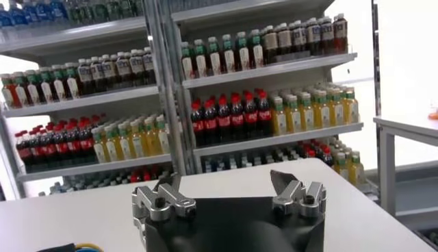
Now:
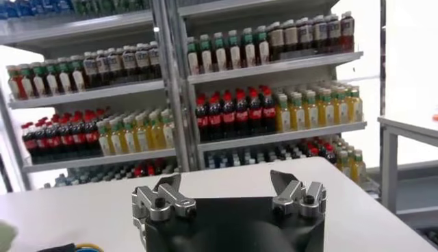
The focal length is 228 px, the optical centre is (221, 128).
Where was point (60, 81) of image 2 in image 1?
[54, 88]
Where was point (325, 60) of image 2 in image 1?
[320, 62]
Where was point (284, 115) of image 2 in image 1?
[280, 118]
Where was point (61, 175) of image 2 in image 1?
[57, 184]
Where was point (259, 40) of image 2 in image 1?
[253, 44]
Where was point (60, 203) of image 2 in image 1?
[50, 211]
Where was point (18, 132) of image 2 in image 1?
[13, 141]
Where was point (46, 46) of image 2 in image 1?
[41, 54]
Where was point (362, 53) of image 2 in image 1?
[356, 54]
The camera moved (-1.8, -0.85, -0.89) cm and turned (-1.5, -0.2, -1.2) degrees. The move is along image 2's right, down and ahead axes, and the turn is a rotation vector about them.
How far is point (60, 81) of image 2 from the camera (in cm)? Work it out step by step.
Match in image 1: (54, 88)
Lens distortion: small
Without the rotation = (54, 88) rotated by (1.5, 0.2, 1.2) degrees = (55, 78)
Parallax in x = 55 - 60 = -5 px, too small to triangulate
Depth by eye ~ 122.6 cm
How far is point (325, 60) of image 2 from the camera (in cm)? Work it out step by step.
Match in image 1: (320, 62)
Lens distortion: small
Without the rotation = (320, 62) rotated by (1.5, 0.2, 1.2) degrees = (323, 57)
Parallax in y = 57 - 60 = -3 px, too small to triangulate
Depth by eye ~ 111.3 cm
